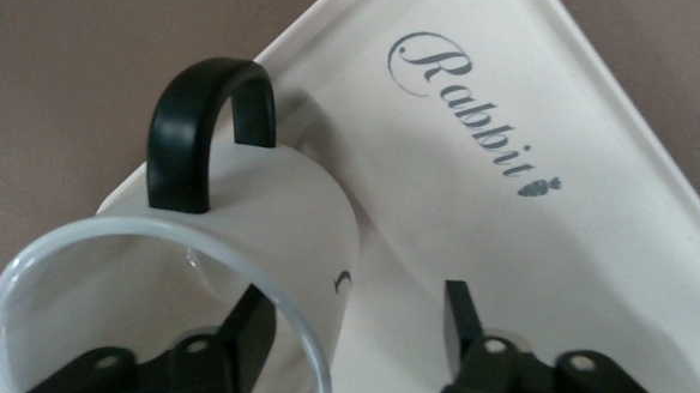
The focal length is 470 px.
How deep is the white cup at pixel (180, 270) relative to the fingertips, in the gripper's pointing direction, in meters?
0.028m

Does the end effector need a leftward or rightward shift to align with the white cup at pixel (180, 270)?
left

